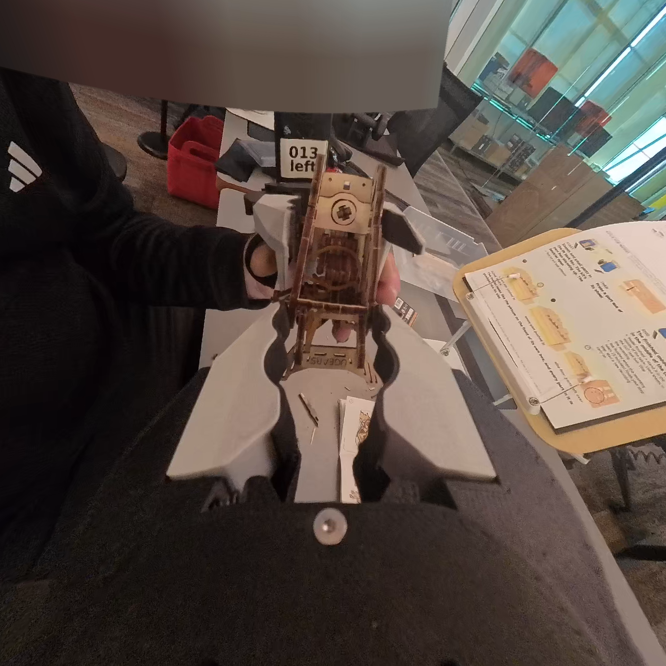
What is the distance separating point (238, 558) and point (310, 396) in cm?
41.1

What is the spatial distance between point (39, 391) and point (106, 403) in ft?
0.299

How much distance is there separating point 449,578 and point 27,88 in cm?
35.9

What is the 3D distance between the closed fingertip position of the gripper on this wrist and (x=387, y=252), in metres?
0.055

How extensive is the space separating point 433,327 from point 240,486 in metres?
0.690

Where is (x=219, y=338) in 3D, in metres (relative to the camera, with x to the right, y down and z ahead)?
(-0.177, 0.008, 0.437)

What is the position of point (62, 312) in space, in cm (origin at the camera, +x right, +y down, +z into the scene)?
(-24.0, -1.8, 24.8)

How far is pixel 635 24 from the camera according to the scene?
3619 mm

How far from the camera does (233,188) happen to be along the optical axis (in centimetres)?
66.8

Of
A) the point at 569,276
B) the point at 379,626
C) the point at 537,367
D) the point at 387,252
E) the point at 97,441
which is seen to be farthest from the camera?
the point at 569,276

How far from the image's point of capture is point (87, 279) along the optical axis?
287mm

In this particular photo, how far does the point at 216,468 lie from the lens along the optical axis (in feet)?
0.204

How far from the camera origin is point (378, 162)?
1.151m

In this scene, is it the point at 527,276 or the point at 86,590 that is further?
the point at 527,276

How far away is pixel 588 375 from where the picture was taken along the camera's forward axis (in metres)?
0.399

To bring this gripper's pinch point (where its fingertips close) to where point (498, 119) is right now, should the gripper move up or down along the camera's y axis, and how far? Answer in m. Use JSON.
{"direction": "up", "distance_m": 3.283}

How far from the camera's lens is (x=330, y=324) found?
51.3 centimetres

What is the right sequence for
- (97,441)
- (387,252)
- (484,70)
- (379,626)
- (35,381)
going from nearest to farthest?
(379,626) < (387,252) < (35,381) < (97,441) < (484,70)

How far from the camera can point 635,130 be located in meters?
3.742

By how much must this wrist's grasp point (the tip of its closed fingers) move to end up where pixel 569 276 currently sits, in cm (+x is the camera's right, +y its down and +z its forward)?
(38.8, -7.8, 30.6)

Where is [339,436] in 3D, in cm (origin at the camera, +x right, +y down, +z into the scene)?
(0.9, 16.1, 43.4)

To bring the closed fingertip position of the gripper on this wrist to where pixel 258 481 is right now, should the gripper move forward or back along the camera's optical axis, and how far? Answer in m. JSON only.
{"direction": "back", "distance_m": 0.093}

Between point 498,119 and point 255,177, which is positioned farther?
point 498,119

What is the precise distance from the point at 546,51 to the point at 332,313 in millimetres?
6115

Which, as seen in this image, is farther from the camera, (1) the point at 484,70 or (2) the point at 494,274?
(1) the point at 484,70

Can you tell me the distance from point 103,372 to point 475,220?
12.927 feet

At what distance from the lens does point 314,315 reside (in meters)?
0.134
